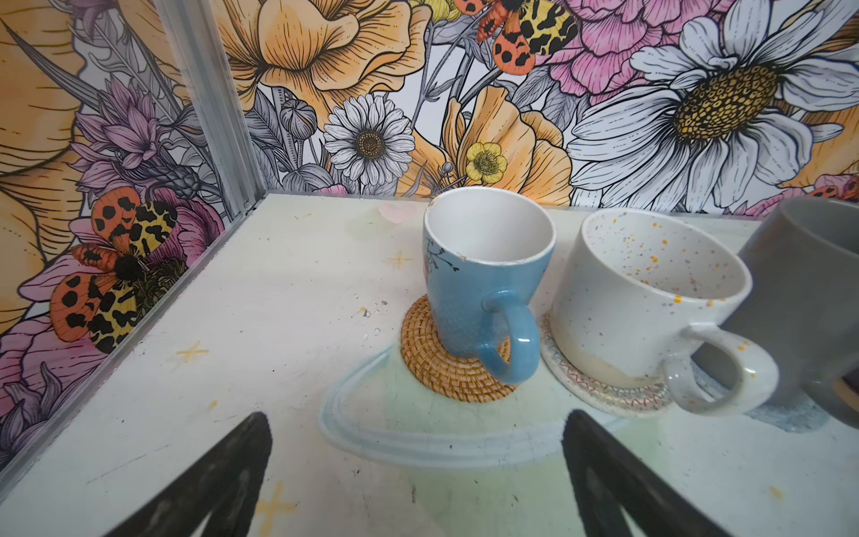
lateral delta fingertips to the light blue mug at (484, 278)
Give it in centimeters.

right 3.8

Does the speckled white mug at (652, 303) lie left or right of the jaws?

right

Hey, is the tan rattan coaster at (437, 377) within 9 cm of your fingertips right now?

no

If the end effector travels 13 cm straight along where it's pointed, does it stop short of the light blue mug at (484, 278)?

no

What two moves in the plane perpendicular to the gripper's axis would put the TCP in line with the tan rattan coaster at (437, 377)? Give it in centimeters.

right 1.6, down 8.6

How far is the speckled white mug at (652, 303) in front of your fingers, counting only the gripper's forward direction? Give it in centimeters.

7.3

